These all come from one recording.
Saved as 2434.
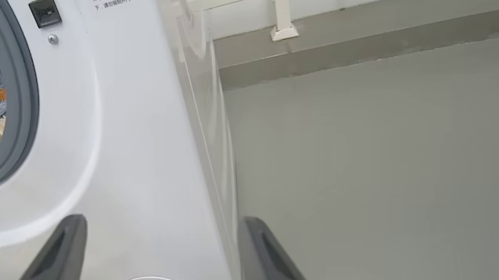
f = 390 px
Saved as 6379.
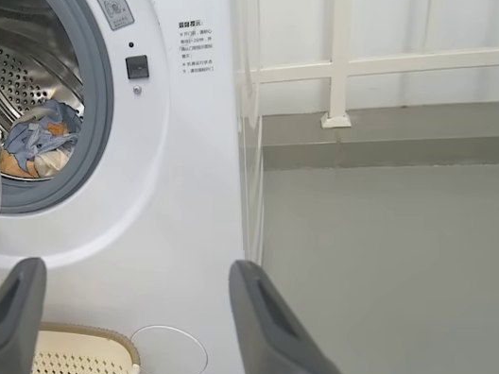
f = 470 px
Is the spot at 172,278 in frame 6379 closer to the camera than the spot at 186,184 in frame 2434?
No.

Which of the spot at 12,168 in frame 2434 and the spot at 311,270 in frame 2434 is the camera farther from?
The spot at 311,270 in frame 2434.

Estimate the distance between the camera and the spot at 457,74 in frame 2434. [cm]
95.7 centimetres.

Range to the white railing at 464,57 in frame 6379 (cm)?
124.0 centimetres.

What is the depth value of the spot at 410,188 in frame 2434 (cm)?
67.0 centimetres.

